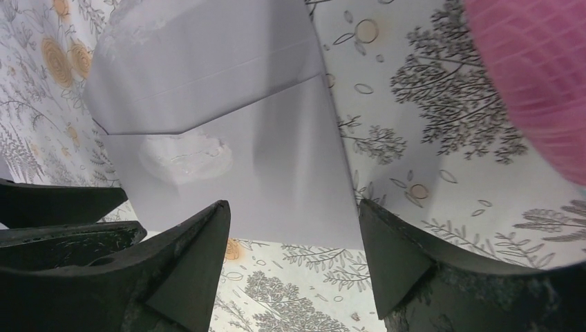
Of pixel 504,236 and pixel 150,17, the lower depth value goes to pixel 504,236.
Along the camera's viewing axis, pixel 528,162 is 11cm out.
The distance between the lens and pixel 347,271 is 18cm.
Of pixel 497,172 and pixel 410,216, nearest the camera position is pixel 497,172.
